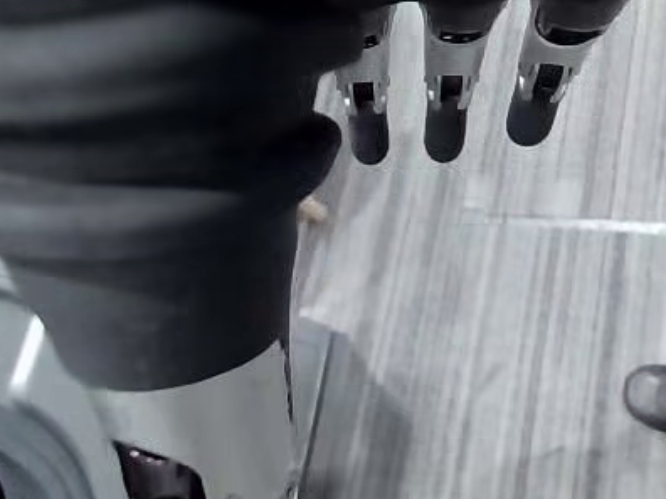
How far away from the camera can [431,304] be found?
62.0 cm

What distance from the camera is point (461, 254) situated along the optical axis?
0.62m

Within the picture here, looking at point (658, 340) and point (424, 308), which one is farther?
point (424, 308)

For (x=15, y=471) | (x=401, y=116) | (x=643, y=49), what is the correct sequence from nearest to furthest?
1. (x=15, y=471)
2. (x=643, y=49)
3. (x=401, y=116)

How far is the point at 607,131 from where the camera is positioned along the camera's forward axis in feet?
1.89

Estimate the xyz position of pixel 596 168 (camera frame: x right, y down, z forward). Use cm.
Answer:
(30.9, -9.5, 57.0)

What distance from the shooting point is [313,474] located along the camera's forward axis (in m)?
0.63

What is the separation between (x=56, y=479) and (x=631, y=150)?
62.9 cm

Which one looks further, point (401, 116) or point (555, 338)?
point (401, 116)

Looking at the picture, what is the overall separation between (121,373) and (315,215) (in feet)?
2.21

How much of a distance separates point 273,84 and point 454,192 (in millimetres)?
625

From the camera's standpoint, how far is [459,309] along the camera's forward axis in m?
0.60

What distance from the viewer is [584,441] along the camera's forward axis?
489 mm

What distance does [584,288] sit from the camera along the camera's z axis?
536mm

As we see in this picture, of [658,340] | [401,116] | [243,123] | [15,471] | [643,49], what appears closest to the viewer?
[243,123]

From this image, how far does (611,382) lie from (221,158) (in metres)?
0.55

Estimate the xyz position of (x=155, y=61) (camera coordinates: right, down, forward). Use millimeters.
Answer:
(-15, -16, 45)

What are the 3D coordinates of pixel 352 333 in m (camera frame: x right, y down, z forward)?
(0.027, 0.110, 0.662)

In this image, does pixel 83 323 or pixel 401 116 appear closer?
pixel 83 323

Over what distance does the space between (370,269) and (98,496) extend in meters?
0.40

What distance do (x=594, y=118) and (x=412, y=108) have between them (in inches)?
9.72

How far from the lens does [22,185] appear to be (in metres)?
0.05

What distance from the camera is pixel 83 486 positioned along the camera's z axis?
0.39m
